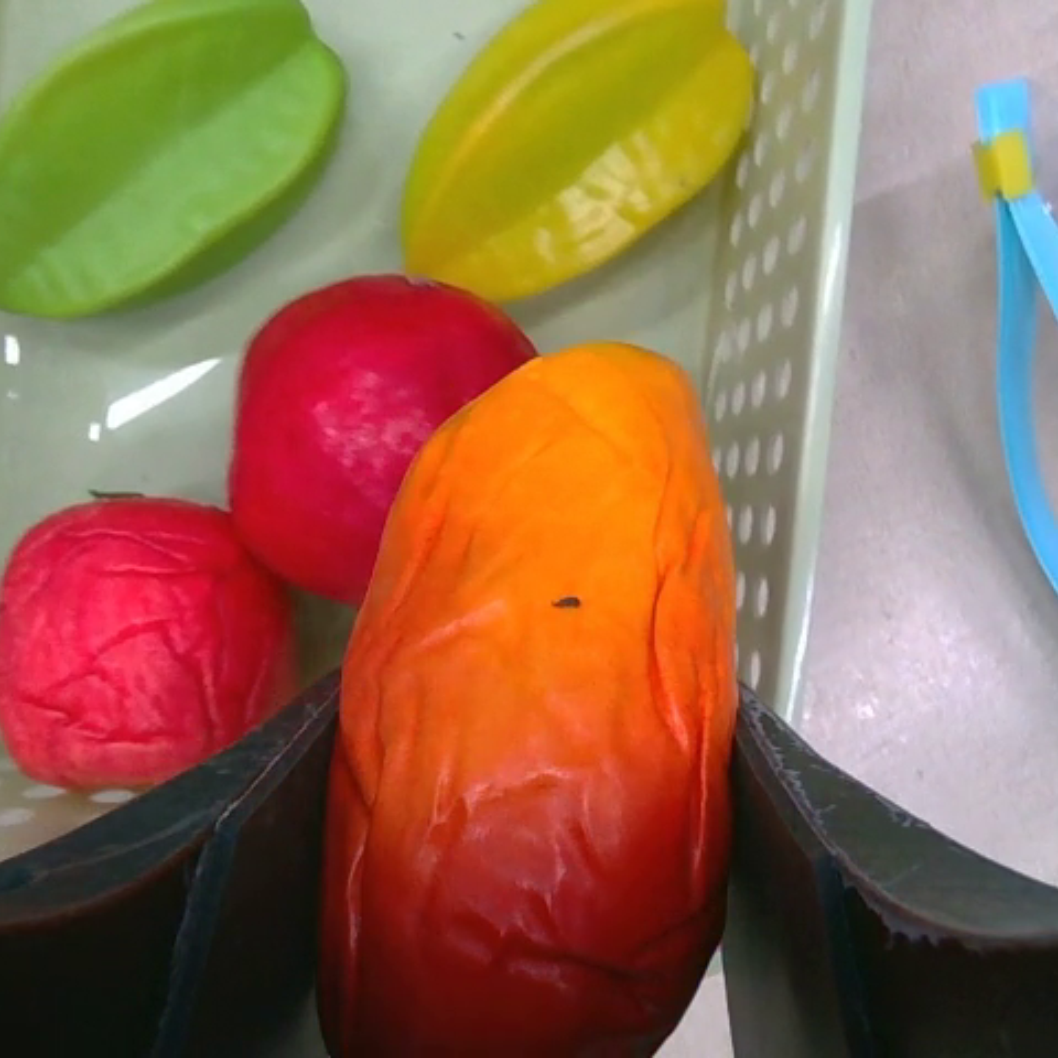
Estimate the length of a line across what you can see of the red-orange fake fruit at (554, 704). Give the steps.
Physical span ≈ 4.6 cm
Endpoints: (343, 695), (735, 712)
Span in the image = sqrt((735 - 343)^2 + (712 - 695)^2) = 392 px
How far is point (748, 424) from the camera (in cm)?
21.5
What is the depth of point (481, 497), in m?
0.120
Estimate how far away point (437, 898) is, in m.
0.094
